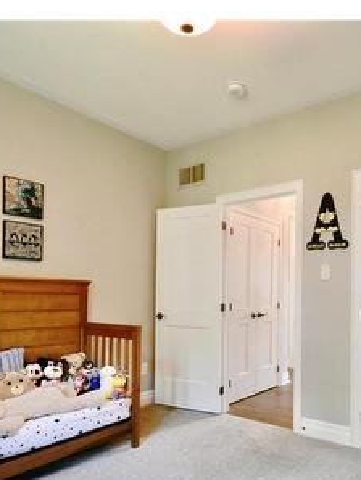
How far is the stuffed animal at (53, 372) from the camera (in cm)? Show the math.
Opposite edges: (53, 360), (53, 385)
Physical span ≈ 17.3 cm
Apparent span = 385 - 360 = 25 px
Focal length ≈ 370 px
Depth = focal length × physical span / apparent span = 370 × 17.3 / 25 = 256.0 cm
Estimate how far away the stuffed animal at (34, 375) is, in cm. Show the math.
Opposite edges: (35, 362), (35, 386)
Physical span ≈ 16.1 cm
Apparent span = 386 - 362 = 24 px
Depth = focal length × physical span / apparent span = 370 × 16.1 / 24 = 248.2 cm
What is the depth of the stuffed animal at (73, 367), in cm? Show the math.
Opposite edges: (73, 352), (73, 378)
Physical span ≈ 19.3 cm
Apparent span = 378 - 352 = 26 px
Depth = focal length × physical span / apparent span = 370 × 19.3 / 26 = 274.7 cm
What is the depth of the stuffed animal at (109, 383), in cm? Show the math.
Opposite edges: (109, 365), (105, 398)
Physical span ≈ 23.1 cm
Apparent span = √((109 - 105)² + (398 - 365)²) = 33 px
Depth = focal length × physical span / apparent span = 370 × 23.1 / 33 = 259.0 cm
